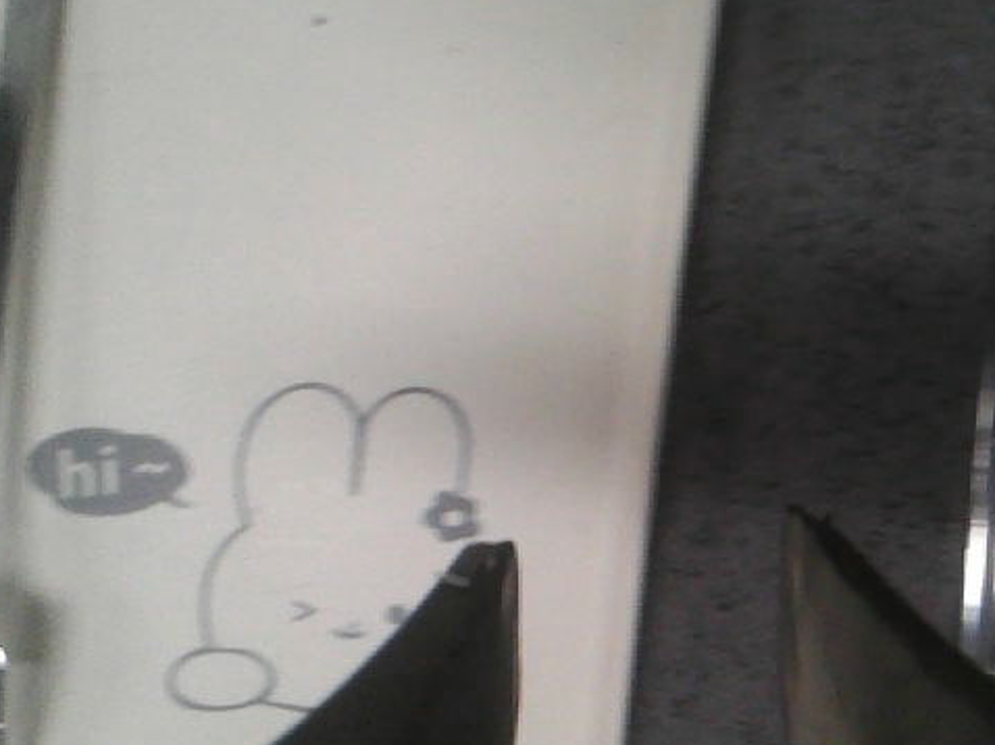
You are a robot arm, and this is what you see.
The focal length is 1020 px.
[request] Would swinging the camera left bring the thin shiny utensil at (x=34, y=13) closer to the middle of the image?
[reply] Yes
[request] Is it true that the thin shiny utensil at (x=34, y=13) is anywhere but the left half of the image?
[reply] No
